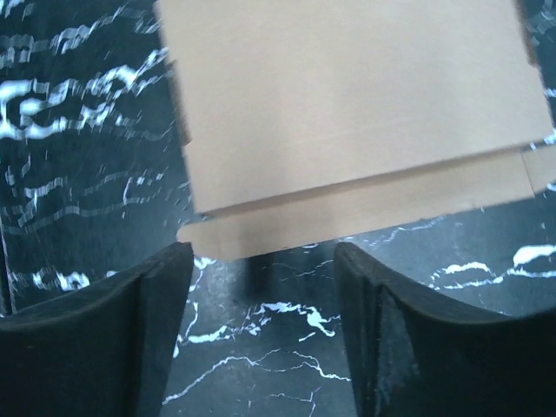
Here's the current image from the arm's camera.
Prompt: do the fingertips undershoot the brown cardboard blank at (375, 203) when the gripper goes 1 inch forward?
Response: Yes.

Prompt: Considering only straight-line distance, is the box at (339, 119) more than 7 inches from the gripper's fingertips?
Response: No.

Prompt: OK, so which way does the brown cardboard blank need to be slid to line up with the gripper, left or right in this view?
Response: left

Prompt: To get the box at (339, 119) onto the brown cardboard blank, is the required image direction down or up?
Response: down

